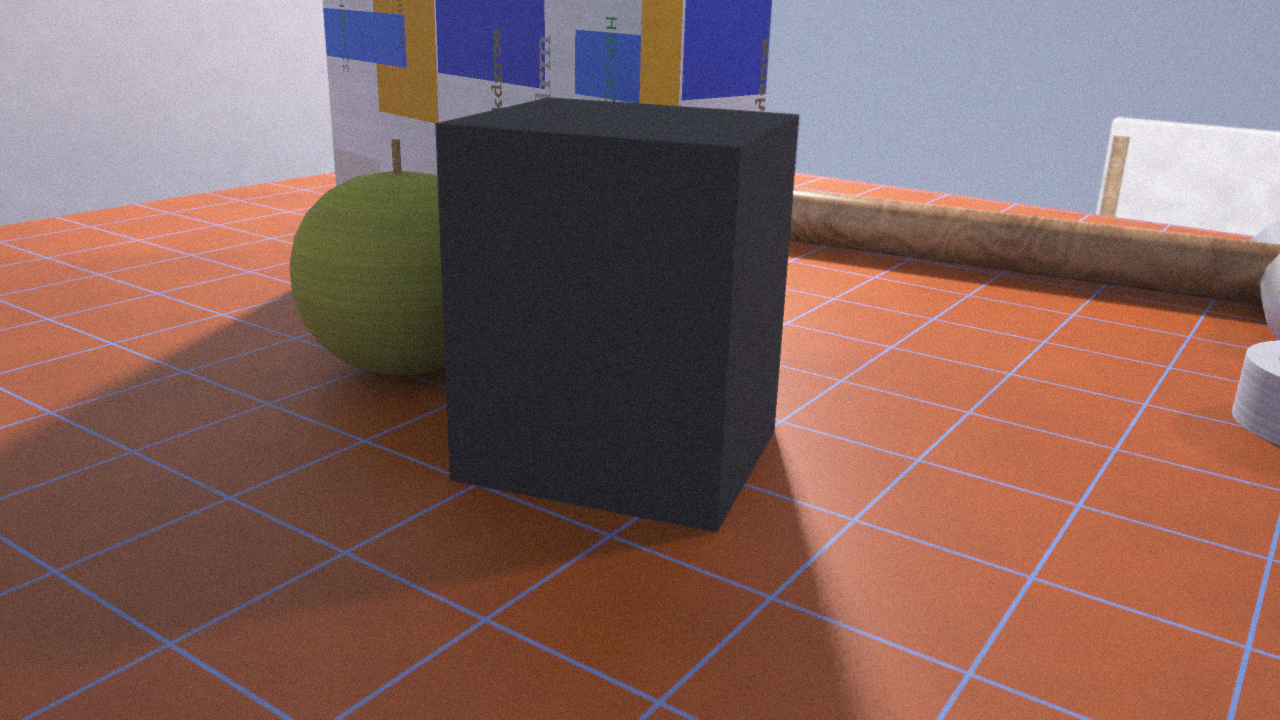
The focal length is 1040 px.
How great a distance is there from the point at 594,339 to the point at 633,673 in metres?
0.076

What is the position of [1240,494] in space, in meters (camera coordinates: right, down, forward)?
(0.152, 0.034, 0.263)

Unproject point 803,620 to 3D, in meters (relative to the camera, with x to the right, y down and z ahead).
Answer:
(0.032, 0.052, 0.206)

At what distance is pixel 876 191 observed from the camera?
0.632 metres

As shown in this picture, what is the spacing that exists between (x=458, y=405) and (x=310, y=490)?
0.042 meters

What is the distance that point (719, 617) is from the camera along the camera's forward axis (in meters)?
0.206

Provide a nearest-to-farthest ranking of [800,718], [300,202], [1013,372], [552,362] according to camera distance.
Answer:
[800,718] → [552,362] → [1013,372] → [300,202]

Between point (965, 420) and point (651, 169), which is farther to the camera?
point (965, 420)

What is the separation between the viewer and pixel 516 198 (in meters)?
0.227

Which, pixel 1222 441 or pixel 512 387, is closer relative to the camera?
pixel 512 387

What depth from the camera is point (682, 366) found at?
227mm

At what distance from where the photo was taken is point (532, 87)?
321 mm

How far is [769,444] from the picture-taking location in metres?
0.283

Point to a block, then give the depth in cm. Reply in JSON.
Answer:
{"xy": [614, 300], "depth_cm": 22.7}

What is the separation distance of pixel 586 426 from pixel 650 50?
0.365 feet

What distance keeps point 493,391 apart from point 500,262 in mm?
32

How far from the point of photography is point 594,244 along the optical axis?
22.4 cm

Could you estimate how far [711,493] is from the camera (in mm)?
234
